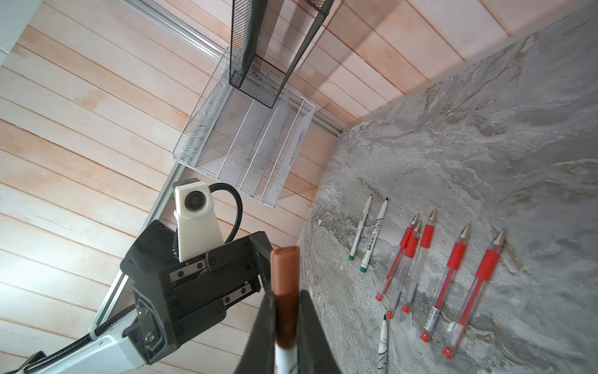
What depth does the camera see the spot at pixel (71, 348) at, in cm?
27.4 centimetres

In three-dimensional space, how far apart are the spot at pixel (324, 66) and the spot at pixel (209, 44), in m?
0.373 metres

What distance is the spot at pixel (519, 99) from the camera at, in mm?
260 millimetres

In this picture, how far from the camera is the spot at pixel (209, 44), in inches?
25.8 inches

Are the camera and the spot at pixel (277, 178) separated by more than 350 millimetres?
Yes

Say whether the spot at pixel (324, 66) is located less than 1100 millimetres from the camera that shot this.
Yes

